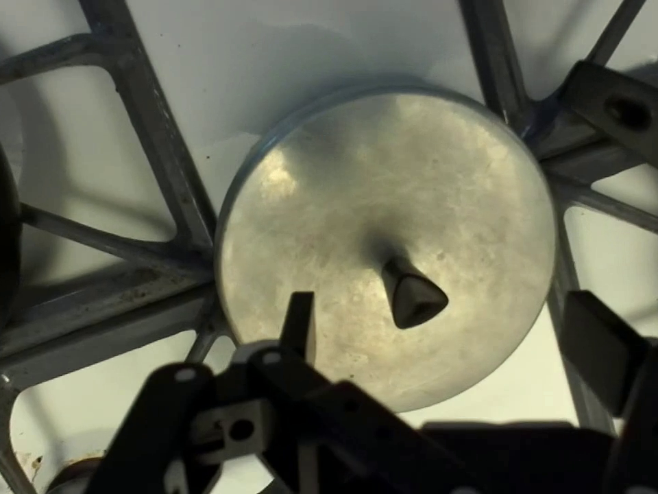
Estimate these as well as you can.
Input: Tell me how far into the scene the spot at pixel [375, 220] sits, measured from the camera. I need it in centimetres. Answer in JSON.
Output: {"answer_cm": 20.9}
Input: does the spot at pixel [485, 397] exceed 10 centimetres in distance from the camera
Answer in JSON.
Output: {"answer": true}
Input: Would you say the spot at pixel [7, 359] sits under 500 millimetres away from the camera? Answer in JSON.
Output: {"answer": true}
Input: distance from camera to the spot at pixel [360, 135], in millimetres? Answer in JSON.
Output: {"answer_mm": 200}
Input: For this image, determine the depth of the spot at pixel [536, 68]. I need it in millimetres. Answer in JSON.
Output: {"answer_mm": 246}
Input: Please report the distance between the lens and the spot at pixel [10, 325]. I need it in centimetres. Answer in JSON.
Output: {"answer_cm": 24.5}
